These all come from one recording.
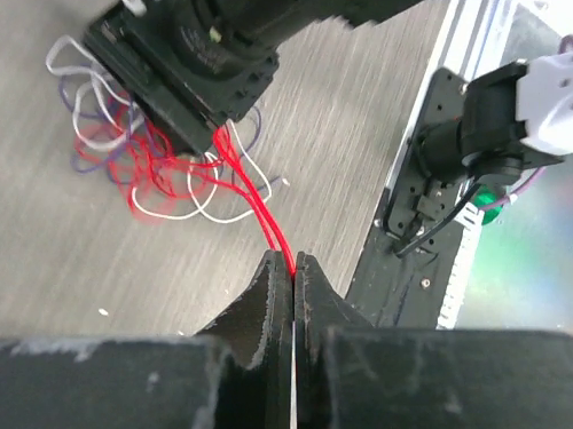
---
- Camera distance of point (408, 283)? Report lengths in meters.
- 0.447 m from the camera.
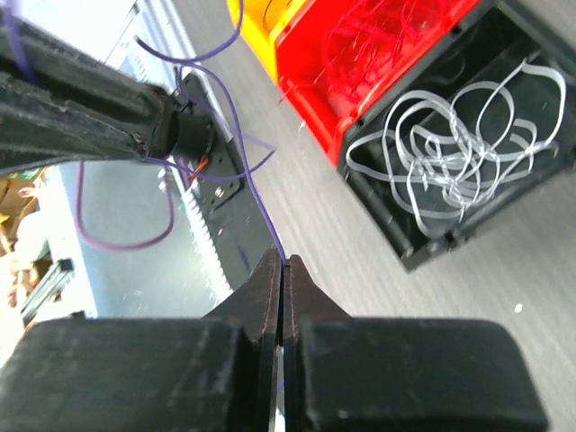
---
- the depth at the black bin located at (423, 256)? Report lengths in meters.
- The camera is 0.266 m from the black bin located at (423, 256).
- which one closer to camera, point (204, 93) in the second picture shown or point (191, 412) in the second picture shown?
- Point (191, 412) in the second picture shown, it seems.
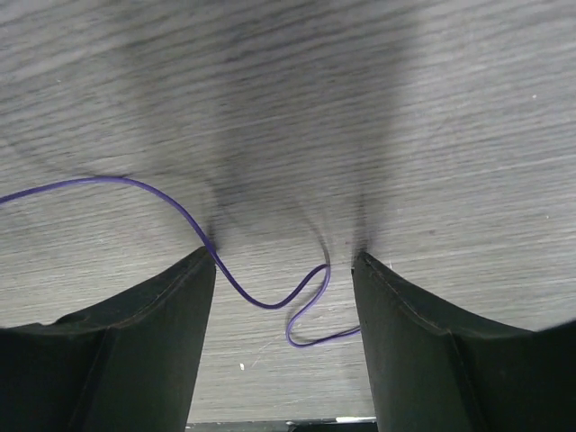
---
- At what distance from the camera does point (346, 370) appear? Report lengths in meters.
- Its depth is about 0.218 m.
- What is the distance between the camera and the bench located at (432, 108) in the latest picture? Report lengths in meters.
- I'd say 0.104 m.
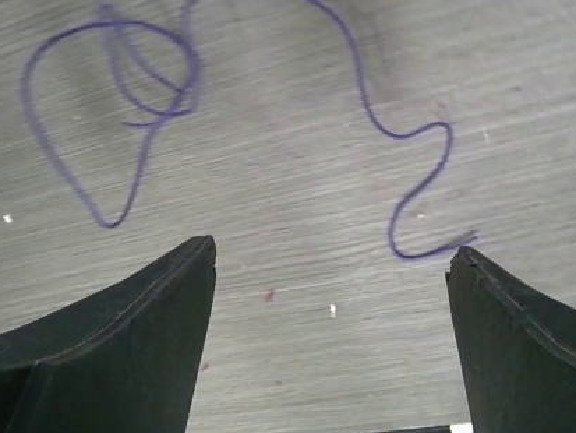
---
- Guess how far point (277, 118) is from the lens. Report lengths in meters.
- Depth: 0.251 m.
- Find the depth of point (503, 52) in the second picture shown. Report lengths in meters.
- It's about 0.283 m away.
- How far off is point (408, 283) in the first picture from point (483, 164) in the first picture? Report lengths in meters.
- Estimated: 0.145 m.
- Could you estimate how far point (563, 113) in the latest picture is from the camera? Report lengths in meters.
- 0.221 m, roughly.
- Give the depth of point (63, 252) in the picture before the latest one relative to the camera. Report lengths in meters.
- Roughly 0.157 m from the viewpoint.
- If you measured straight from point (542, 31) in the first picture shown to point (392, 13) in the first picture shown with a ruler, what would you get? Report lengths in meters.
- It's about 0.507 m.
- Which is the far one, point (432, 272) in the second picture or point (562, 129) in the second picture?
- Point (432, 272) in the second picture, I'd say.
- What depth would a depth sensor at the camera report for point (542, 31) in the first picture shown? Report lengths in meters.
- I'd say 0.556 m.
